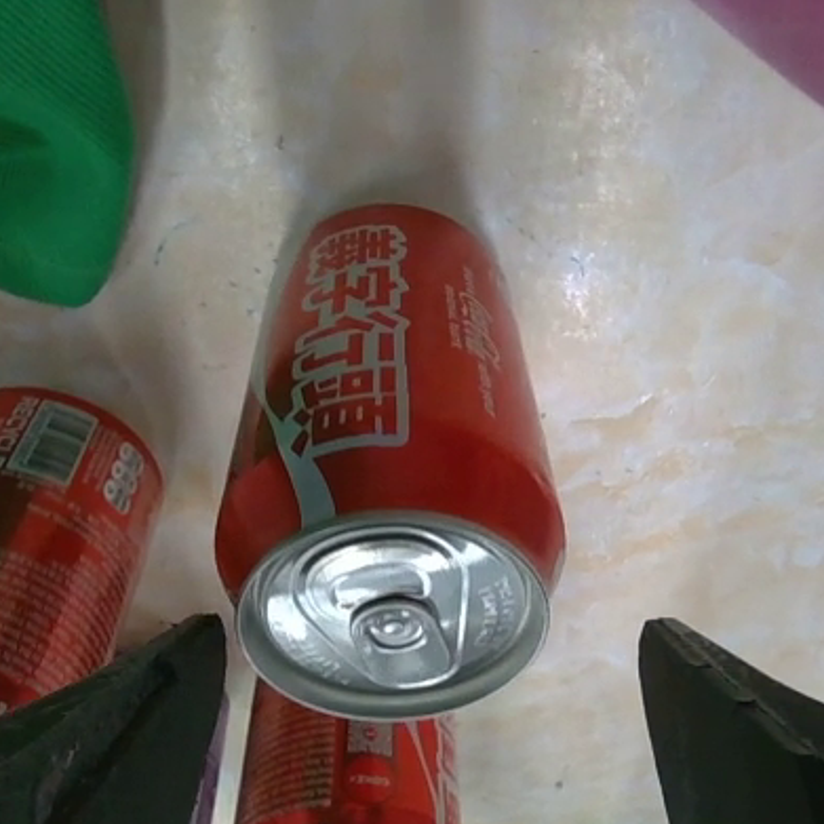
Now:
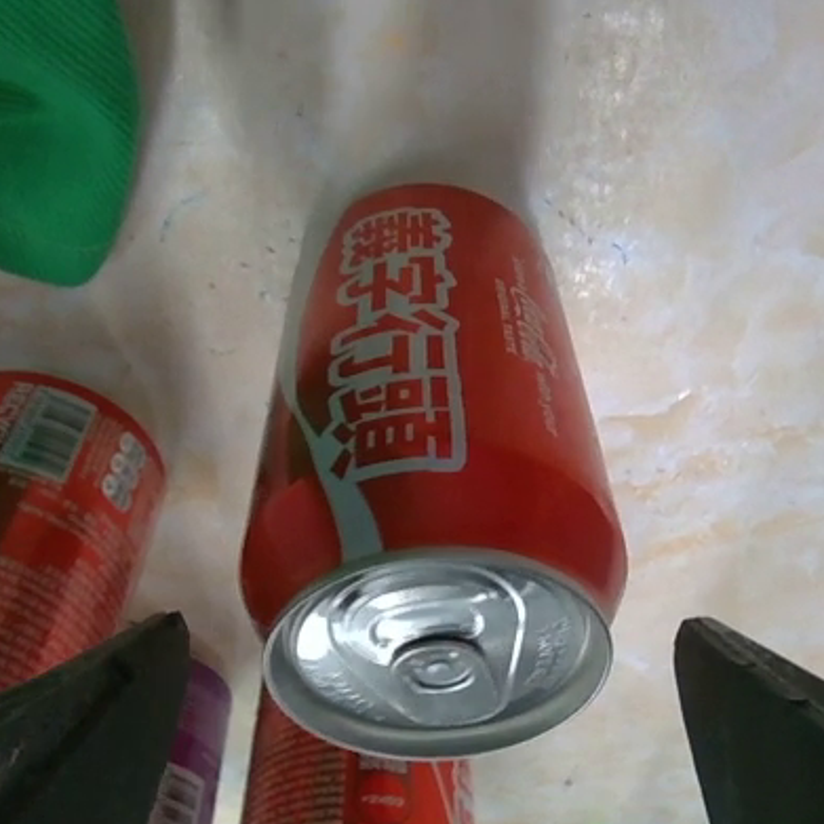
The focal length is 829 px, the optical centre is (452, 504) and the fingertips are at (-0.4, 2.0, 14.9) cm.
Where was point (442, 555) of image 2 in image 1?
[388, 518]
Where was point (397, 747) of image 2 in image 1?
[363, 709]
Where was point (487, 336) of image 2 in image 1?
[434, 332]
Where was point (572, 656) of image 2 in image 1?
[516, 617]
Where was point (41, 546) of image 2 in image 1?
[47, 543]
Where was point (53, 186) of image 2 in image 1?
[57, 215]
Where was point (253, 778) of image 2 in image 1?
[248, 768]
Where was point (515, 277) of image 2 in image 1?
[464, 283]
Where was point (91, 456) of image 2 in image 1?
[93, 463]
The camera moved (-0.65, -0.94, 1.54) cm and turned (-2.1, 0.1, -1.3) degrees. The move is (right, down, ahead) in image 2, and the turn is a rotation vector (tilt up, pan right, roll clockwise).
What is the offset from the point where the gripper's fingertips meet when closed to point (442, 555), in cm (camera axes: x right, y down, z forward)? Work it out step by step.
In image 1: (388, 518)
Lens distortion: small
Corrected for the turn = (388, 518) rotated by (2.1, -0.1, 1.3) degrees = (387, 486)
Shift in y = 486 - 555 = -69 px
Pixels from centre = 486 - 504 = -18 px
Depth = (focal length * move down - pixels from centre * move ahead) / shift = (829 * (-0.94) - (-18) * 1.54) / (-69) = (-779.26 - (-27.72)) / (-69) = -751.54 / (-69) = 10.9 cm
Right of the camera = (x - centre x) * depth / focal length = (442 - 452) * 10.9 / 829 = -0.1 cm
Down from the camera = (y - centre y) * depth / focal length = (555 - 504) * 10.9 / 829 = 0.7 cm
From the fingertips = (right, down, depth) - fingertips = (-0.1, 0.7, 10.9) - (-0.4, 2.0, 14.9) = (0.3, -1.3, -4.0) cm
Would the fingertips close on that exact spot? no
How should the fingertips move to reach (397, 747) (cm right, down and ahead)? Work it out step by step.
In image 1: (363, 709)
Lens distortion: small
Corrected for the turn = (363, 709) rotated by (2.1, -0.1, 1.3) degrees = (358, 675)
Shift in y = 675 - 747 = -72 px
Pixels from centre = 675 - 504 = 171 px
Depth = (focal length * move down - pixels from centre * move ahead) / shift = (829 * (-0.94) - 171 * 1.54) / (-72) = (-779.26 - 263.34) / (-72) = -1042.6 / (-72) = 14.5 cm
Right of the camera = (x - centre x) * depth / focal length = (397 - 452) * 14.5 / 829 = -1.0 cm
Down from the camera = (y - centre y) * depth / focal length = (747 - 504) * 14.5 / 829 = 4.3 cm
From the fingertips = (right, down, depth) - fingertips = (-1.0, 4.3, 14.5) - (-0.4, 2.0, 14.9) = (-0.6, 2.3, -0.4) cm
Would the fingertips close on that exact spot? maybe
